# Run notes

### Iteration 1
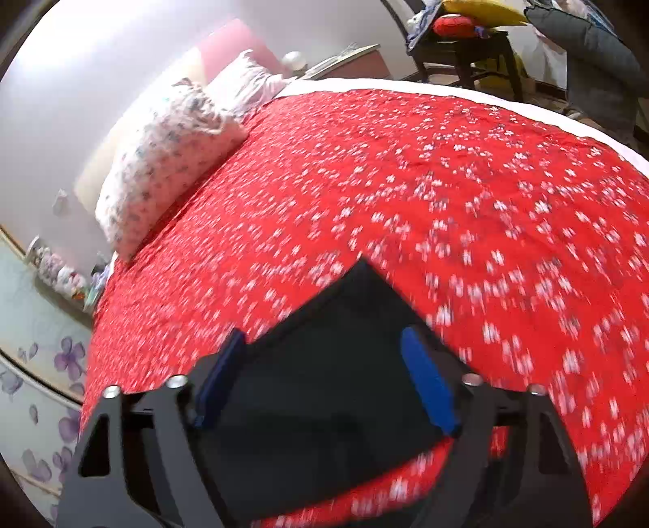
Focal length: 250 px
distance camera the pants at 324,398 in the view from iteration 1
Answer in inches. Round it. 6
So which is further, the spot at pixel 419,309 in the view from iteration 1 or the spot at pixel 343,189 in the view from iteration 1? spot at pixel 343,189 in the view from iteration 1

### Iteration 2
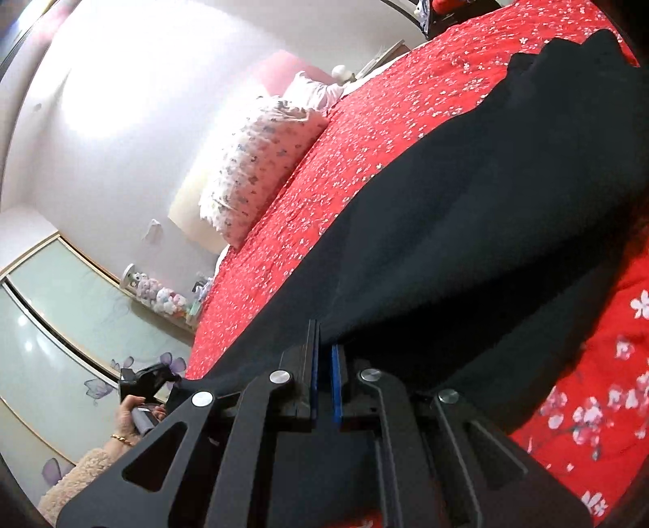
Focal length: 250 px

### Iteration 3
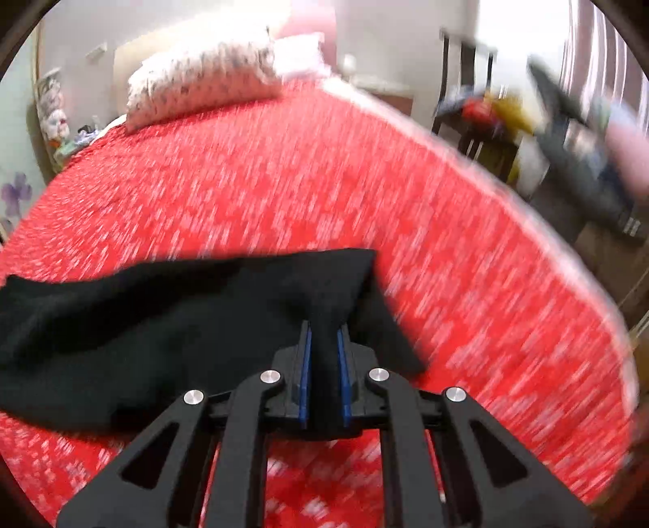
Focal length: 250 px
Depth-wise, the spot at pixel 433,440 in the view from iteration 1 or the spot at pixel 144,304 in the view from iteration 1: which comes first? spot at pixel 433,440 in the view from iteration 1
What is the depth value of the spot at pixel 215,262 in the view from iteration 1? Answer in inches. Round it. 14
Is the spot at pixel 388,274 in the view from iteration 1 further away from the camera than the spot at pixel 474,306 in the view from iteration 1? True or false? True.
